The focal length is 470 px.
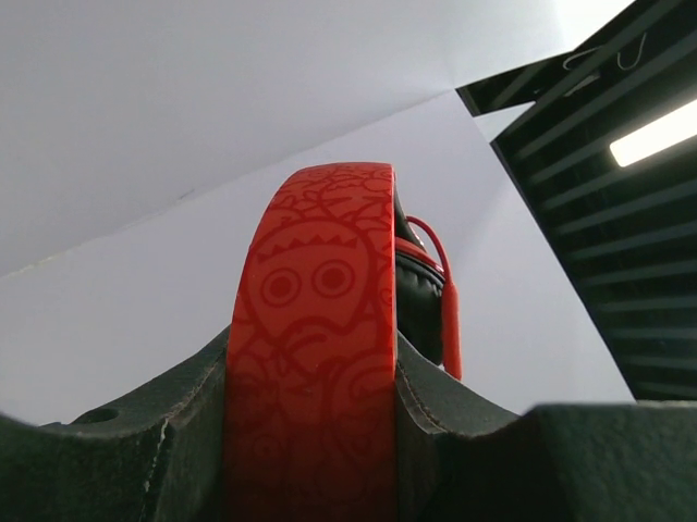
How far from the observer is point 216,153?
66.5 cm

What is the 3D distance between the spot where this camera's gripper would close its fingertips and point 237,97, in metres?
0.47

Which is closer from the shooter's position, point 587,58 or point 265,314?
point 265,314

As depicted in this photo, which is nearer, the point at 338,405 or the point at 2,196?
the point at 338,405

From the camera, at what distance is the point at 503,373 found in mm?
786

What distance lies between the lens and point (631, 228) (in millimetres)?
2147

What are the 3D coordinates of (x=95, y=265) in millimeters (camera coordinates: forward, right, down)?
(729, -400, 8)

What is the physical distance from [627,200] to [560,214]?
41.8 centimetres

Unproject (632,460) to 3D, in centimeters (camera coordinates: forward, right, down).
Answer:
(3.3, 2.0, 1.4)

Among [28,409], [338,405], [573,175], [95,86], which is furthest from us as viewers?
[573,175]

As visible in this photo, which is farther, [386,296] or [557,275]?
[557,275]

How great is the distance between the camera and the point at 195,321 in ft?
2.42

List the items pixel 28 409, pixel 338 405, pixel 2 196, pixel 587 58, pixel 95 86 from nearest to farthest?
pixel 338 405
pixel 95 86
pixel 2 196
pixel 28 409
pixel 587 58

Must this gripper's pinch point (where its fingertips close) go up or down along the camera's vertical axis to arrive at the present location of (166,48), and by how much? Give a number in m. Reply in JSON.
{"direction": "up", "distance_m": 0.210}

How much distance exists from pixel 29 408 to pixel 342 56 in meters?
0.67

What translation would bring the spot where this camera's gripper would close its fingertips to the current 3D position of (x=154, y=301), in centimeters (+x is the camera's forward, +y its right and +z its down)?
(58.5, -29.6, 4.4)

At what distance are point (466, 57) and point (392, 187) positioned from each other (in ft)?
2.42

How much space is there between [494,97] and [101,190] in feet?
7.77

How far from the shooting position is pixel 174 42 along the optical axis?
1.360 ft

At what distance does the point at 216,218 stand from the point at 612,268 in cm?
218.7

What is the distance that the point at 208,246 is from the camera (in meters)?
0.76

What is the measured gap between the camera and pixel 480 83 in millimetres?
2564

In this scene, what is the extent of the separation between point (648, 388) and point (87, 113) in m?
2.78

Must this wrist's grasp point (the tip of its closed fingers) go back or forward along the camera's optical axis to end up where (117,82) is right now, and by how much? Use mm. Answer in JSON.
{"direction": "forward", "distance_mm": 274}

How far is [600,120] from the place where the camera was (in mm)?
2078

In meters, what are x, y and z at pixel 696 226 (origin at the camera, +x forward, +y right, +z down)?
(1.853, 1.351, -0.133)

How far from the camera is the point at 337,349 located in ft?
0.33
